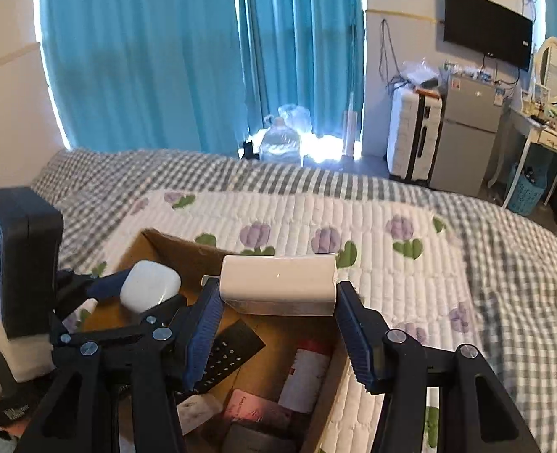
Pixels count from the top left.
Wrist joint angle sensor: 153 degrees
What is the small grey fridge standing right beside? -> A white suitcase
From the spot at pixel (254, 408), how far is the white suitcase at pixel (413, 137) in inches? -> 62.0
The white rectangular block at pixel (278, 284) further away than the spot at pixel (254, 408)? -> Nope
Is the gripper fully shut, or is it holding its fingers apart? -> Open, around a pale object
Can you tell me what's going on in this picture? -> A black gripper holds a pale, block-like object above an open cardboard box of assorted items on a bed, with blue curtains, a suitcase and a small fridge in the background.
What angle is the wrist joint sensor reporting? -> The wrist joint sensor reports 153 degrees.
